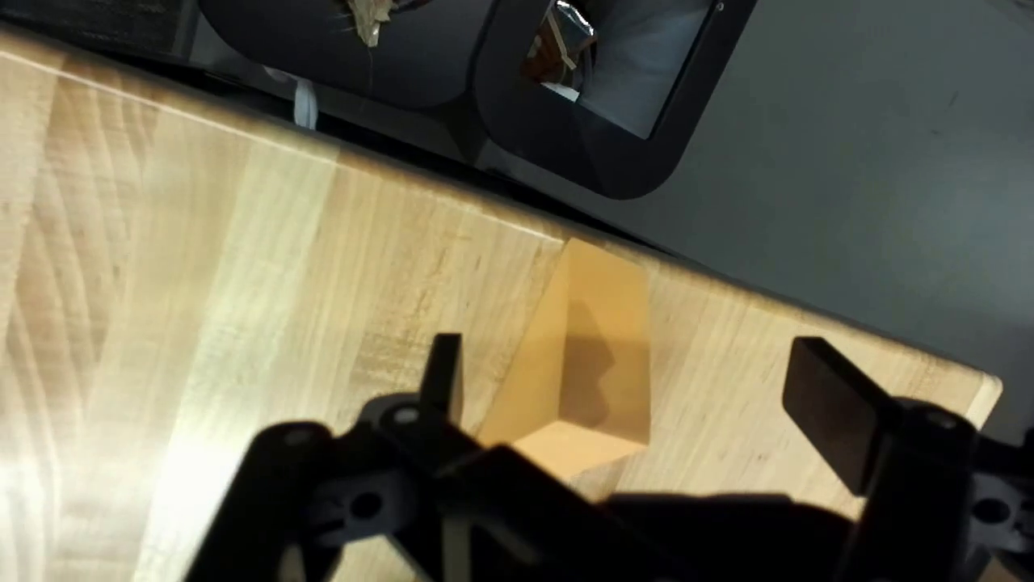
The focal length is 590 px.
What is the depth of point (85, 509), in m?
0.21
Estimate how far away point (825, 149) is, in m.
1.37
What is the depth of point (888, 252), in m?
1.50
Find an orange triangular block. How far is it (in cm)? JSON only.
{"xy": [569, 413], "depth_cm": 19.1}
